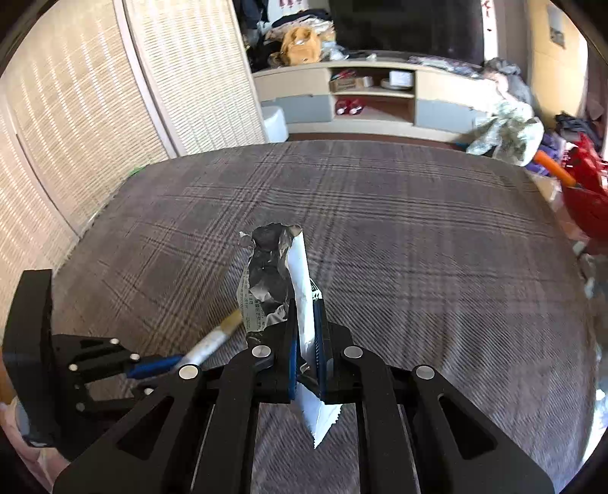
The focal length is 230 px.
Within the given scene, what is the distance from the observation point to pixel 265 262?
0.395 feet

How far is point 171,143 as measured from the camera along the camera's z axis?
2.063 feet

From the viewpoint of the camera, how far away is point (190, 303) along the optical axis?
22.5cm

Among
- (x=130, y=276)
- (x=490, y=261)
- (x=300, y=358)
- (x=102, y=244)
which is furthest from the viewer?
(x=102, y=244)

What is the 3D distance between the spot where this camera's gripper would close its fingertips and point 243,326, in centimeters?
9.6

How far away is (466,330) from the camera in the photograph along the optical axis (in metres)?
0.158

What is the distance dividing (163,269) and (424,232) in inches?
12.61

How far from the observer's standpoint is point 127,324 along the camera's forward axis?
217 millimetres

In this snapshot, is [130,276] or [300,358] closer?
[300,358]

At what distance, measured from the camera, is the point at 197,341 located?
196mm

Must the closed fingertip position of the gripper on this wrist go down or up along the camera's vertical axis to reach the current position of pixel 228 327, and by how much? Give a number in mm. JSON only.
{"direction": "down", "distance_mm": 33}

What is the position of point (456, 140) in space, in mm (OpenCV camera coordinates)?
(921, -660, 1069)

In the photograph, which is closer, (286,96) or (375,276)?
(375,276)

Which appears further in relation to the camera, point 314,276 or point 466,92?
point 466,92

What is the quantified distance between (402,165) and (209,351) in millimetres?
355

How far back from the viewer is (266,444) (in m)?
0.130

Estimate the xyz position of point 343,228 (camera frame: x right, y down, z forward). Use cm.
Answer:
(4.5, -2.4, 25.9)

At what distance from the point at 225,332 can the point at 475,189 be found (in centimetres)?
36.9

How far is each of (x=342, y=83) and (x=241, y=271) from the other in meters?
1.373

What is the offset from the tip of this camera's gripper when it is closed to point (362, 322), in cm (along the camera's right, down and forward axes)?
(4.8, 2.4, 5.7)

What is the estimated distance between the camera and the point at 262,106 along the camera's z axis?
4.202ft

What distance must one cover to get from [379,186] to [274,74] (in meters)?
1.296

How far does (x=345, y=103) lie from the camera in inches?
49.62

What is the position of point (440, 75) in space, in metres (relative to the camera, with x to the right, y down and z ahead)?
(0.731, -0.931, 0.822)

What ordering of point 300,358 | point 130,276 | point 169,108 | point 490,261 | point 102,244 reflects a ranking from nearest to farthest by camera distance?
1. point 300,358
2. point 490,261
3. point 130,276
4. point 102,244
5. point 169,108

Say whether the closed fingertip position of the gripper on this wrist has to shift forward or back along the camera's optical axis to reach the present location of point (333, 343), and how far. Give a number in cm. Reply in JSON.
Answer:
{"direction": "back", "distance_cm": 4.5}

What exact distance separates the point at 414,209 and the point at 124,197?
627 millimetres
